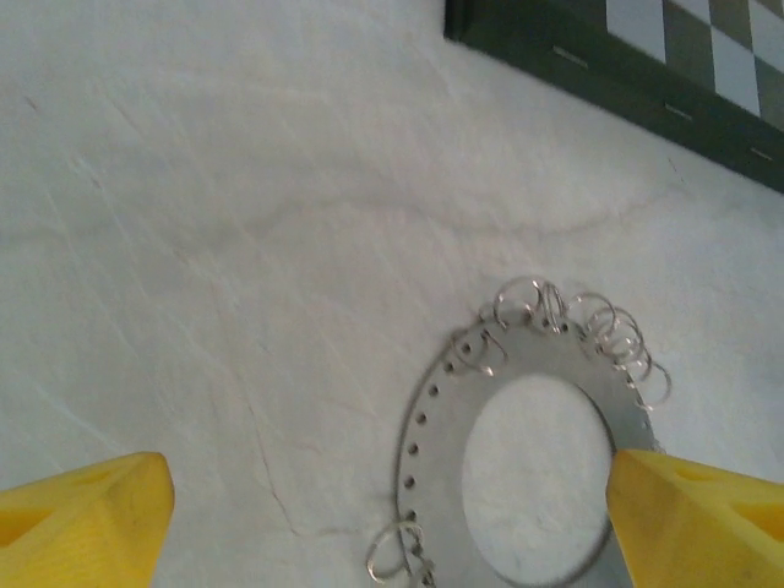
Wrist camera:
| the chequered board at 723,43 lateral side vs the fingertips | right |
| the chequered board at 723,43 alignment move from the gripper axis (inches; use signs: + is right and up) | 7.1, 3.2 |
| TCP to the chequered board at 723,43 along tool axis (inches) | 8.7 |
